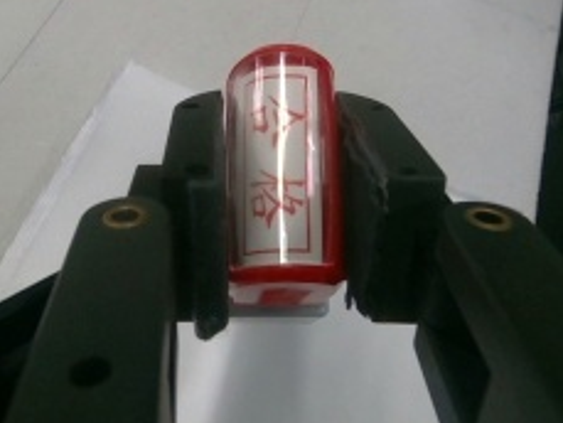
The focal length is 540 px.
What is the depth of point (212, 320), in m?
0.094
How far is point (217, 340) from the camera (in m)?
0.163
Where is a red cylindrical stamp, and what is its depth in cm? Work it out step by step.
Position in the image: (279, 97)
Endpoints: (279, 45), (287, 305)
Apparent span = sqrt((287 - 279)^2 + (305 - 45)^2) = 260 px
Physical span ≈ 5.2 cm
Depth = focal length * physical span / apparent span = 540 * 5.2 / 260 = 10.8 cm
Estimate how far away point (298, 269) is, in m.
0.096
